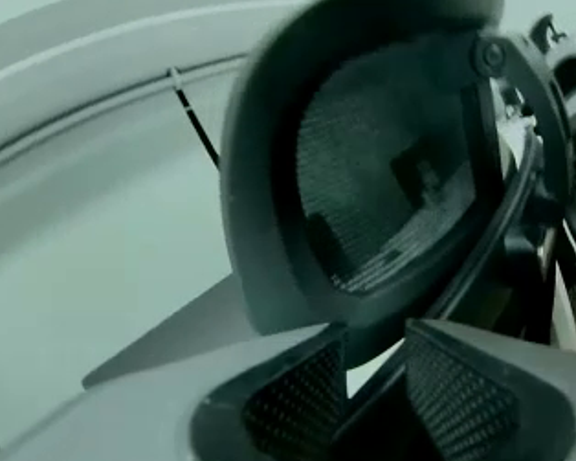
the spot at pixel <173, 76> depth estimate: 1039mm
camera-to-spot at pixel <298, 2> distance: 1111mm
shallower of the spot at pixel <222, 33> and the spot at pixel <575, 44>: The spot at pixel <575, 44>
depth of the spot at pixel <118, 109>: 997mm
the spot at pixel <232, 74> z-depth: 1160mm
